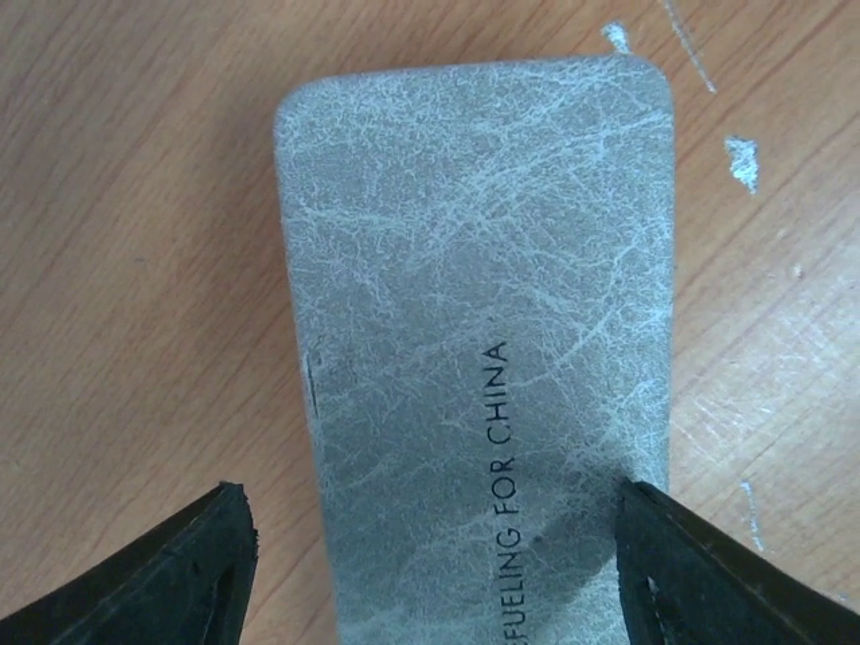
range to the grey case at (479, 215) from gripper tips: 5.4 cm
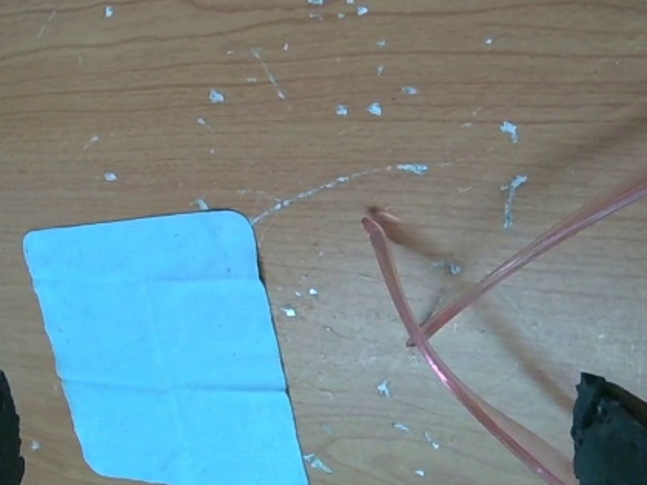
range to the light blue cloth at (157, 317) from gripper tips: 19.4 cm
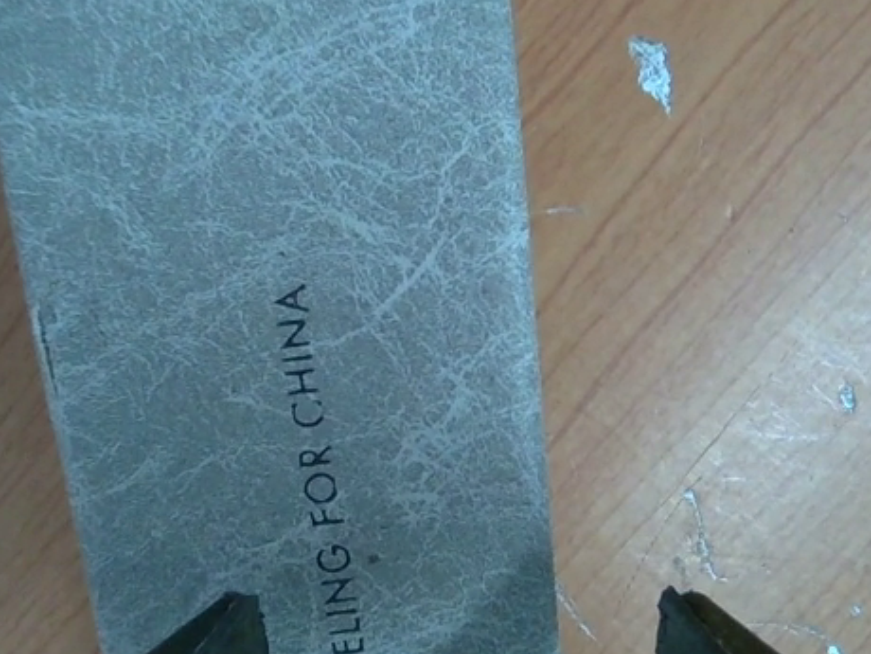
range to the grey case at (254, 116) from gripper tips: 7.1 cm
